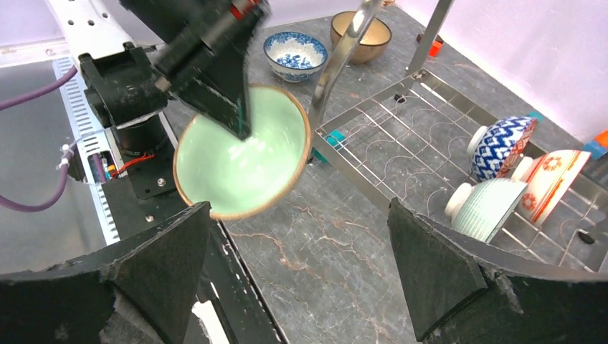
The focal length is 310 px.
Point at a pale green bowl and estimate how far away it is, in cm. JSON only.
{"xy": [237, 173], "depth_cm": 28.1}
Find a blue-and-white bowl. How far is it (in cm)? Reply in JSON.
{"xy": [296, 53], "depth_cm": 62.1}
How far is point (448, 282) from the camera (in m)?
0.088
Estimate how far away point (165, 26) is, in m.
0.215
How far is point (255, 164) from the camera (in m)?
0.282
